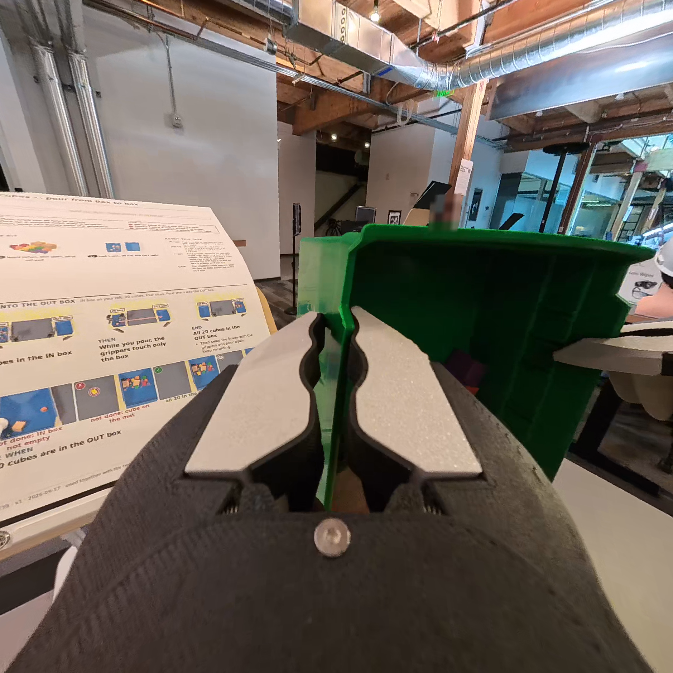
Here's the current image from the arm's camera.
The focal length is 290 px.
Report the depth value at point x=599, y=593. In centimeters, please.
4.6 centimeters

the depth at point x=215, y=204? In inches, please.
160.6 inches

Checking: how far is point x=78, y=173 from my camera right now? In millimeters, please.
3034 millimeters

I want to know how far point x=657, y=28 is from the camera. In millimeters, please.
2610 millimeters

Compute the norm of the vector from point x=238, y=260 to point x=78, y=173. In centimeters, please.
401.9 centimeters

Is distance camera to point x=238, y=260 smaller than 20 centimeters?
no

